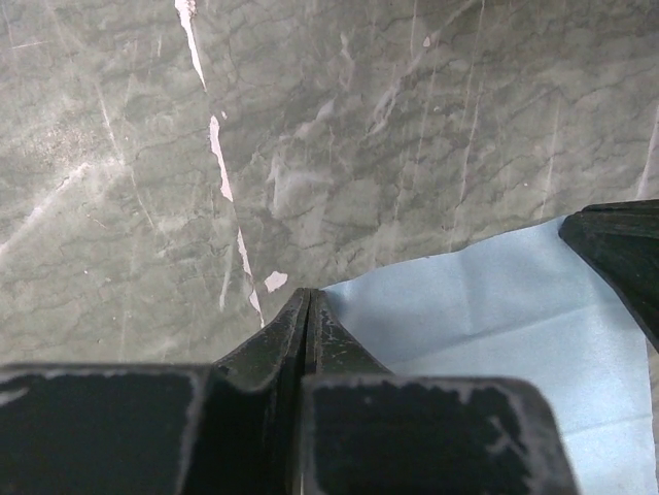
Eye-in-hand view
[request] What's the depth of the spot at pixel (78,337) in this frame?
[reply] 14.8 cm
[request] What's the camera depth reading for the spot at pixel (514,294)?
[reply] 15.9 cm
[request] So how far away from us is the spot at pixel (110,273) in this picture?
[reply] 14.7 cm
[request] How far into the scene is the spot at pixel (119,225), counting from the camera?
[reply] 14.6 cm
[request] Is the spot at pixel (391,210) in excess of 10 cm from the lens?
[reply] Yes
